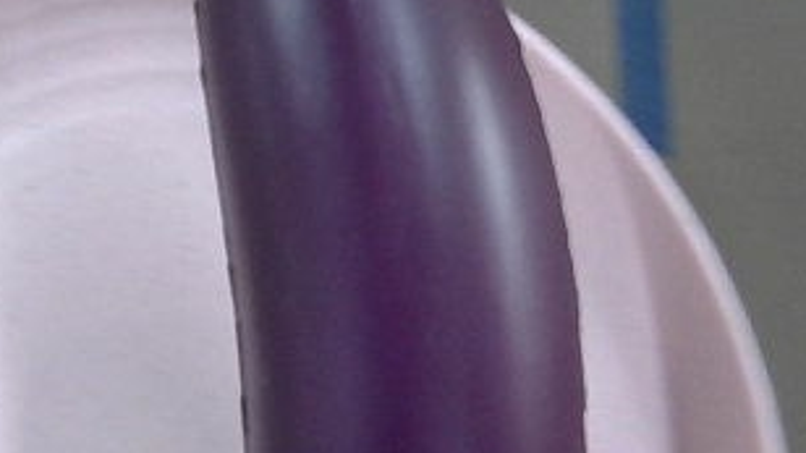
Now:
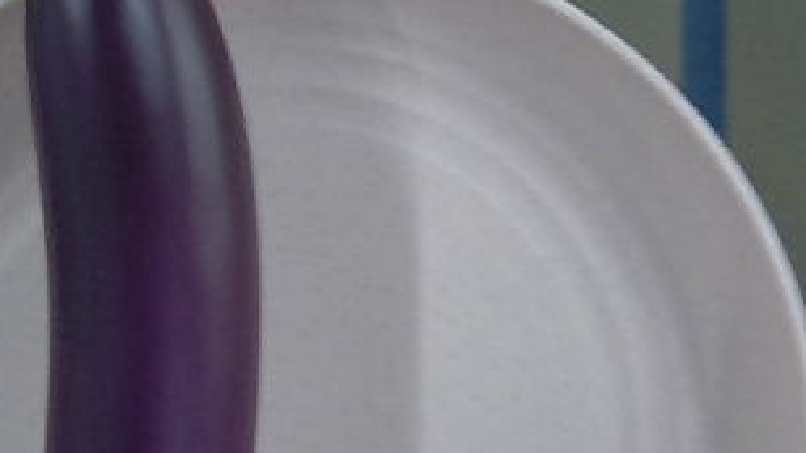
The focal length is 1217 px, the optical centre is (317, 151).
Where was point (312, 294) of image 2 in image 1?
[203, 295]
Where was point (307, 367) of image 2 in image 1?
[194, 375]
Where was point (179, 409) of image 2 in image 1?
moved
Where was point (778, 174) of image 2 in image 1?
[725, 187]
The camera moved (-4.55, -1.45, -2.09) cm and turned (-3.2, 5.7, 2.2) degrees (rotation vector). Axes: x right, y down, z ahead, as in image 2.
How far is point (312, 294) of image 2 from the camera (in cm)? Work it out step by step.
Match in image 1: (203, 295)
Lens distortion: small
Corrected for the turn = (203, 295) rotated by (3.2, -5.7, -2.2) degrees = (85, 235)
Shift in x = 85 − 312 = -227 px
Pixels from centre = 85 − 317 = -232 px
Depth = (focal length × move right − pixels from centre × move ahead) ÷ shift = (1217 × (-4.55) − (-232) × (-2.09)) ÷ (-227) = (-5537.35 − 484.88) ÷ (-227) = -6022.23 ÷ (-227) = 26.5 cm
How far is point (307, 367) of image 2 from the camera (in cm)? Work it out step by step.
Match in image 1: (194, 375)
Lens distortion: small
Corrected for the turn = (194, 375) rotated by (3.2, -5.7, -2.2) degrees = (79, 315)
Shift in x = 79 − 307 = -228 px
Pixels from centre = 79 − 317 = -238 px
Depth = (focal length × move right − pixels from centre × move ahead) ÷ shift = (1217 × (-4.55) − (-238) × (-2.09)) ÷ (-228) = (-5537.35 − 497.42) ÷ (-228) = -6034.77 ÷ (-228) = 26.5 cm
